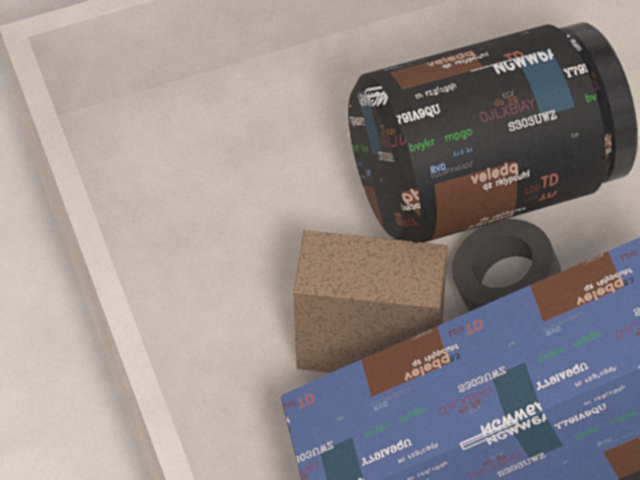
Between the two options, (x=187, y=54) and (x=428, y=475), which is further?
(x=187, y=54)

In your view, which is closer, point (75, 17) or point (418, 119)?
point (418, 119)

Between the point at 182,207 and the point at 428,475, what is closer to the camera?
the point at 428,475

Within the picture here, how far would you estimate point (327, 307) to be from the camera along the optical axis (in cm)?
108.0

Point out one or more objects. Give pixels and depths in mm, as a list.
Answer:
- box [363,296]: 1070 mm
- jar [492,130]: 1062 mm

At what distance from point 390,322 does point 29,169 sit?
9.56 inches

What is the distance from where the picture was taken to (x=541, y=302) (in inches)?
40.11

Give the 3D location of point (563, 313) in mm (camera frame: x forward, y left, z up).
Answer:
(1010, -110, -33)

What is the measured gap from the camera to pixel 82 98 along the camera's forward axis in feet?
4.008

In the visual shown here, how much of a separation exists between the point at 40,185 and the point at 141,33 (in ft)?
0.324

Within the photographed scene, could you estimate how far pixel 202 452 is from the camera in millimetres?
1108

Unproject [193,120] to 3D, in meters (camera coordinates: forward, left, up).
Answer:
(1.223, 0.069, 0.066)

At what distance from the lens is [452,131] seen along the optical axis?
105.8 cm

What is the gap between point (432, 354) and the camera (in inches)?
40.40

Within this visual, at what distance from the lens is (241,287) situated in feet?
3.811

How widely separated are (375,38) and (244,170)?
11.6cm

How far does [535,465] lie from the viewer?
101.3cm

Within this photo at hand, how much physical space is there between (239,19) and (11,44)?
0.130 meters
